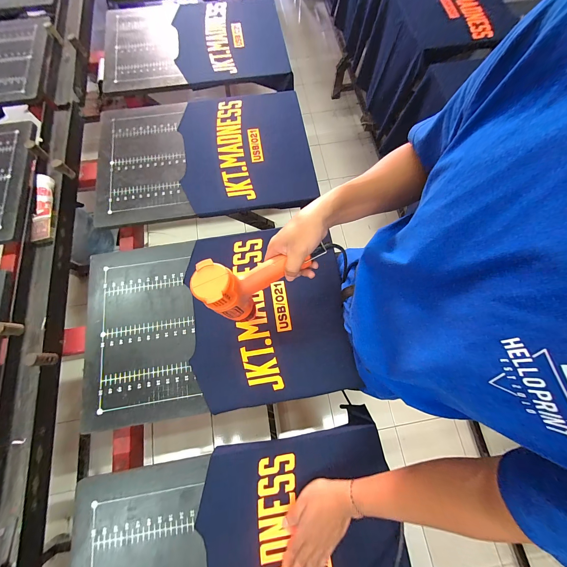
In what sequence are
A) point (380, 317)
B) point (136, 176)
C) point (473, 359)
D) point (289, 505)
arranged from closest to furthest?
point (473, 359) → point (380, 317) → point (289, 505) → point (136, 176)

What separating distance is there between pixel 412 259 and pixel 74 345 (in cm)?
72.4

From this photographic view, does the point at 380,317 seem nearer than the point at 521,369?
No

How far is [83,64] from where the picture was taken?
84.1cm

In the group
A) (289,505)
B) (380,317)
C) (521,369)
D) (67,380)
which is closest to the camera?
(521,369)

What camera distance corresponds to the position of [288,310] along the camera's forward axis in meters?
0.584

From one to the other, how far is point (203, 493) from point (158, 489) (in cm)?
8.8

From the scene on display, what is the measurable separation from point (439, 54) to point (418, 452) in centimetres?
171.3

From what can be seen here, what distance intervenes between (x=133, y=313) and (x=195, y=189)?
0.358 m

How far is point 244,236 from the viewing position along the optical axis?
641 millimetres

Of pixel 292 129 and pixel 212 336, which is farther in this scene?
pixel 292 129

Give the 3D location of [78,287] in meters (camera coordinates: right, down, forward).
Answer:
(-1.230, 0.023, 1.490)

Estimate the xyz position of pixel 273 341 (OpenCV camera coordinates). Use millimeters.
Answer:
(-23, 131, 560)

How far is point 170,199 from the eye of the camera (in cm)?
68.1

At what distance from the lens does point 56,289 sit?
0.600m

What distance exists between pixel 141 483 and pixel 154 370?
0.205 meters

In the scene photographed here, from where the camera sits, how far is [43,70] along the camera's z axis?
80.7 centimetres

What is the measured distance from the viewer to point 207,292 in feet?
1.162

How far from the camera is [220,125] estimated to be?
2.506ft

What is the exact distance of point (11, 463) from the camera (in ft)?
1.623

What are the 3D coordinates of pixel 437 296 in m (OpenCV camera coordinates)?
(0.169, 0.014, 0.272)

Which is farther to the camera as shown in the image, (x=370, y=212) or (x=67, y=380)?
(x=67, y=380)

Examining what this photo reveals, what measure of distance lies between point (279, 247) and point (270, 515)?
50.1 centimetres
